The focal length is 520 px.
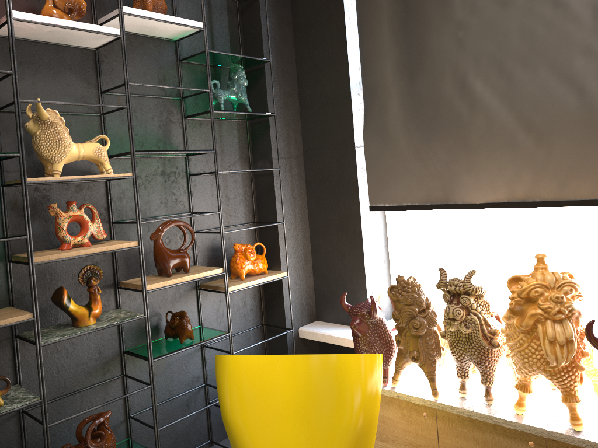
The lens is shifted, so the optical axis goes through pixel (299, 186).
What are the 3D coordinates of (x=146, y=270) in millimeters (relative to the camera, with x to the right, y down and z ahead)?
(-824, 457, 2797)

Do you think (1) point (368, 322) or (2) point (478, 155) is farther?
(2) point (478, 155)

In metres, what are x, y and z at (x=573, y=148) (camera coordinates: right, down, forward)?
(1.26, -0.18, 2.38)

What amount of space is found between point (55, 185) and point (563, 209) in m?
2.55

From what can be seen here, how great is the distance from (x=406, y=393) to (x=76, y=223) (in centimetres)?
175

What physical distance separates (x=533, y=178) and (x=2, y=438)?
2.69 meters

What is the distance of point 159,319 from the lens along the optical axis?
9.31 ft

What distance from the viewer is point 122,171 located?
8.93ft

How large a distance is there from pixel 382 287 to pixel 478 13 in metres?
1.74

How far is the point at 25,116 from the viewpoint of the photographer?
238cm

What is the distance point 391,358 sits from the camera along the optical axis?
7.97 ft

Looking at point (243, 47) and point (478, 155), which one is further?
point (243, 47)

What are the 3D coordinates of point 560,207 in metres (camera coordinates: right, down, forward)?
(1.37, 0.11, 2.69)

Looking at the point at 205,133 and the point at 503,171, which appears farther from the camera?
the point at 205,133

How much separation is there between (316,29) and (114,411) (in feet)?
8.25

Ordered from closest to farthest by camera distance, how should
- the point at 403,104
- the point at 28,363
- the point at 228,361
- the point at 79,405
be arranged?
1. the point at 228,361
2. the point at 28,363
3. the point at 79,405
4. the point at 403,104

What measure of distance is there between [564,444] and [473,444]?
368mm

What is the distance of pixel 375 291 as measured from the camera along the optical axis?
3.29 m

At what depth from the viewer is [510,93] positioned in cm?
255

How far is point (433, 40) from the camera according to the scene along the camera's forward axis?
2788mm

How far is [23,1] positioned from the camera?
7.87ft

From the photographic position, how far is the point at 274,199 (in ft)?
10.8

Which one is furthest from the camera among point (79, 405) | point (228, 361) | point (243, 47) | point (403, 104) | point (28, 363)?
point (243, 47)
